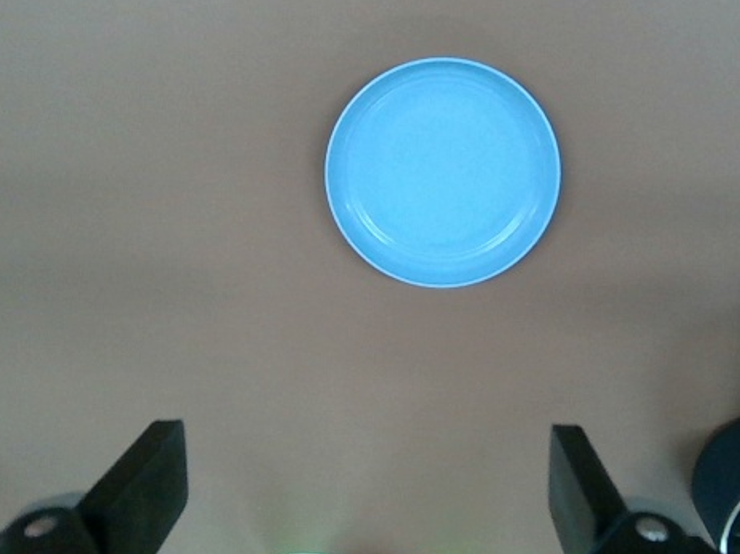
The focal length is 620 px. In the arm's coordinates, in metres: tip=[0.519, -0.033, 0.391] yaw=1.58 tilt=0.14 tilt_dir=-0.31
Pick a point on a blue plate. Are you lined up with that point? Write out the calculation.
Blue plate: at (440, 157)
Where the gripper would land: (417, 174)
Error right in the picture ≈ 0.020 m
Error up in the picture ≈ 0.015 m
Picture right, in the arm's axes = (cos(yaw), sin(yaw)) = (cos(1.58), sin(1.58)) = (-0.009, 1.000)
Picture up, in the arm's axes = (-sin(yaw), cos(yaw)) = (-1.000, -0.009)
Move = error right × picture right + error up × picture up = 0.020 × (-0.009, 1.000) + 0.015 × (-1.000, -0.009) = (-0.015, 0.020) m
Goal = tip + move = (0.519, -0.033) + (-0.015, 0.020) = (0.504, -0.013) m
Distance to move = √((-0.015)² + 0.020²) = 0.025 m
Lined up (within 0.02 m)? 0.025 ≥ 0.02, so no
